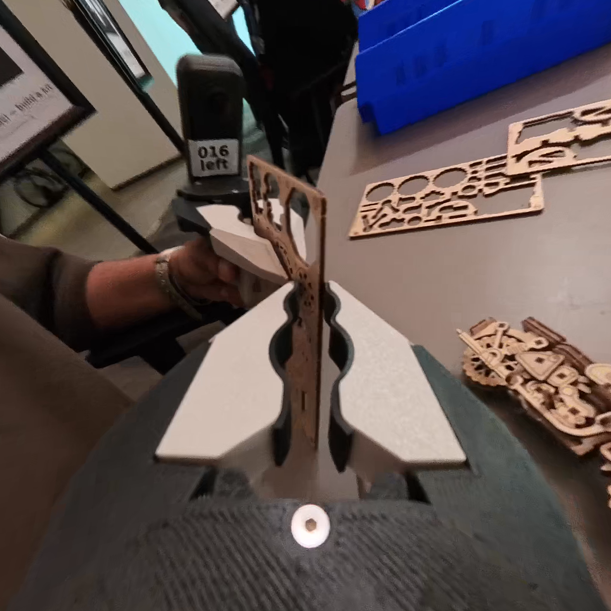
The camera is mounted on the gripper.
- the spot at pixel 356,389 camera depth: 7.8 cm
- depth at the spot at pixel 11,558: 19.3 cm
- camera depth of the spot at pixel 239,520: 5.0 cm
